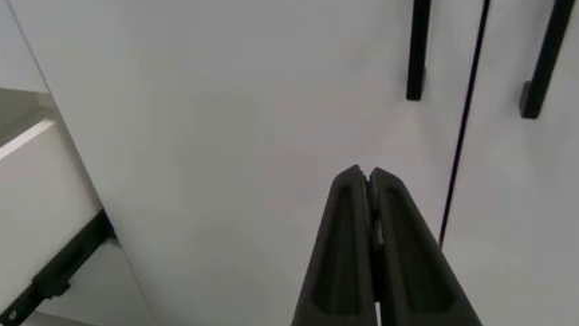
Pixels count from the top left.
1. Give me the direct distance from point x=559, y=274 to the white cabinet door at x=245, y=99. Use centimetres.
30.6 centimetres.
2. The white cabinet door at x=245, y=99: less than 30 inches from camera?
Yep.
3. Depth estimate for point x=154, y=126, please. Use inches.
16.5 inches.
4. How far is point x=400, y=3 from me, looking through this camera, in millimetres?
280 millimetres.
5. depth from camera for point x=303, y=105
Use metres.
0.348 metres.
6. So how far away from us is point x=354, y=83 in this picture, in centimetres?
32.3 centimetres.
